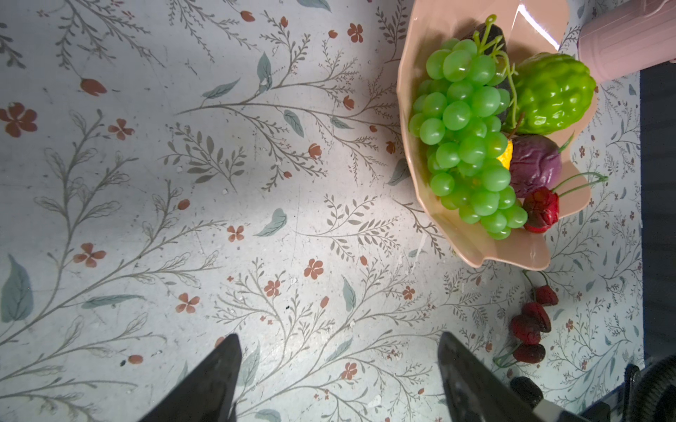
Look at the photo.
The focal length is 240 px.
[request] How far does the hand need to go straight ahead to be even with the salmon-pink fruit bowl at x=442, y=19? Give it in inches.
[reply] 7.5 in
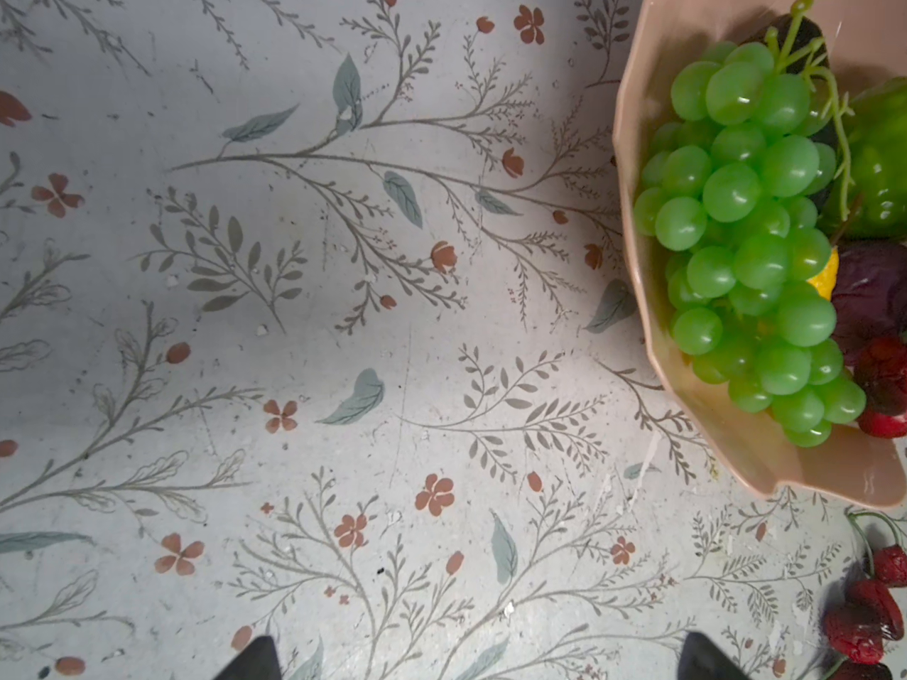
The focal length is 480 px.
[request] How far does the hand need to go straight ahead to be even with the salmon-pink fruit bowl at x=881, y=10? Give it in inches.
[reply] 8.9 in
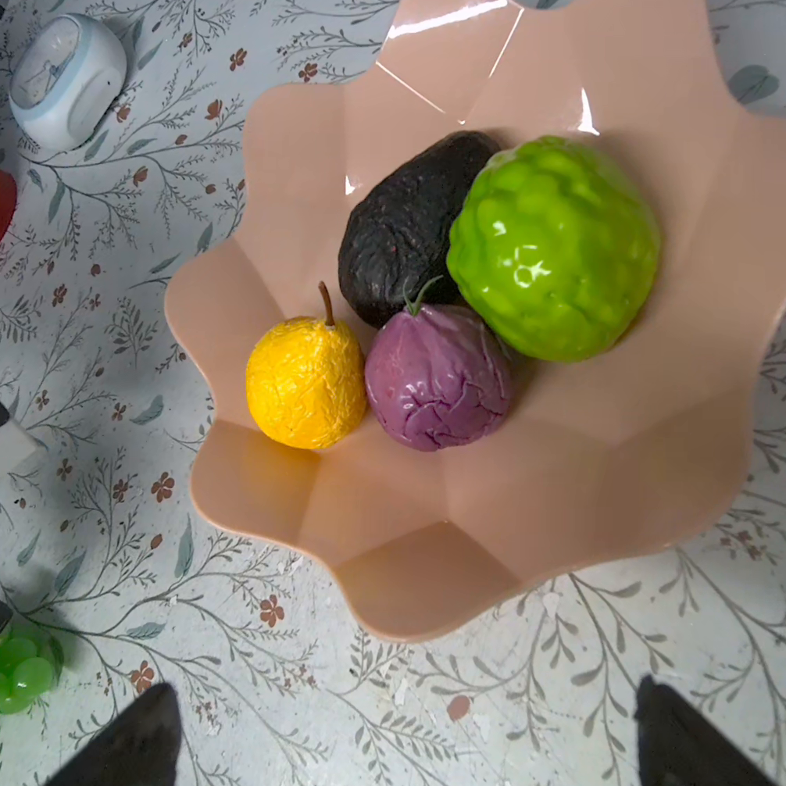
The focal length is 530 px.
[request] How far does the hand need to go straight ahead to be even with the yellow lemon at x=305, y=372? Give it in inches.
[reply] 4.9 in
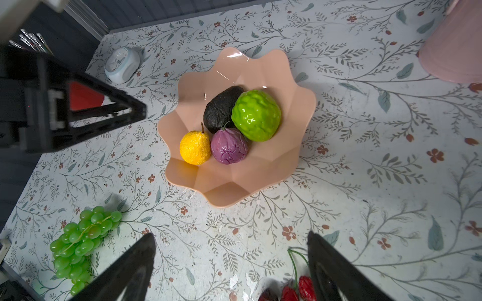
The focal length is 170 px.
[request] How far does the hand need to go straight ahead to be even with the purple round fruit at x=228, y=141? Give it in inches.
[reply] 6.7 in
